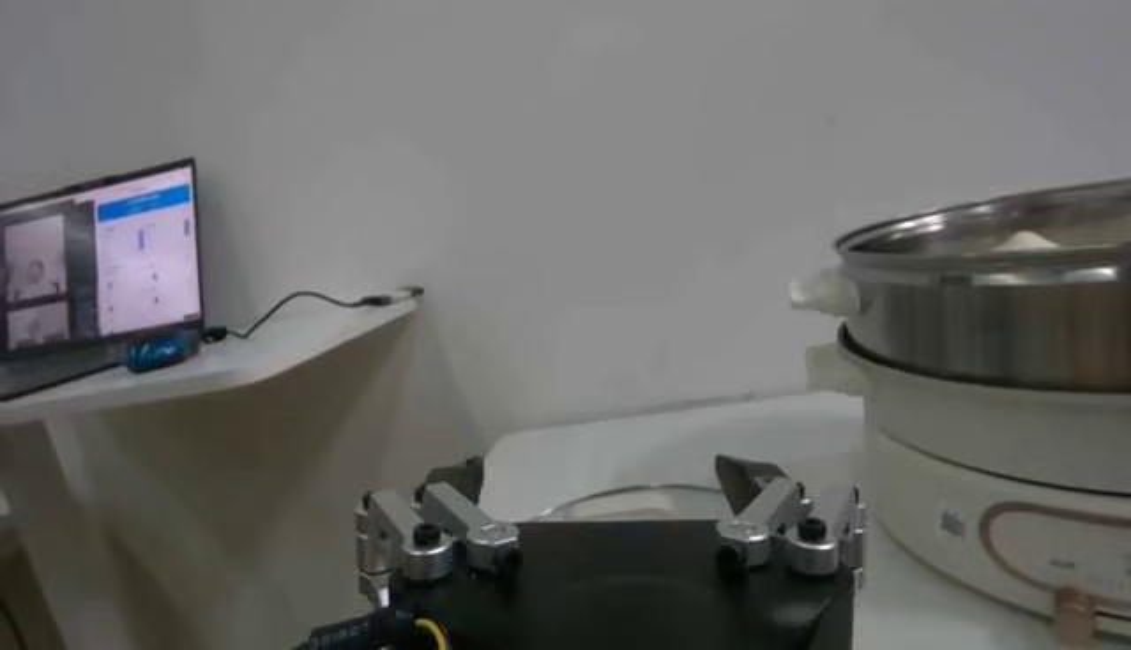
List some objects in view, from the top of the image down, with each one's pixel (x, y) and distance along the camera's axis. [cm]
- stainless steel steamer pot: [1032, 290], 28.4 cm
- white electric cooker: [985, 347], 30.9 cm

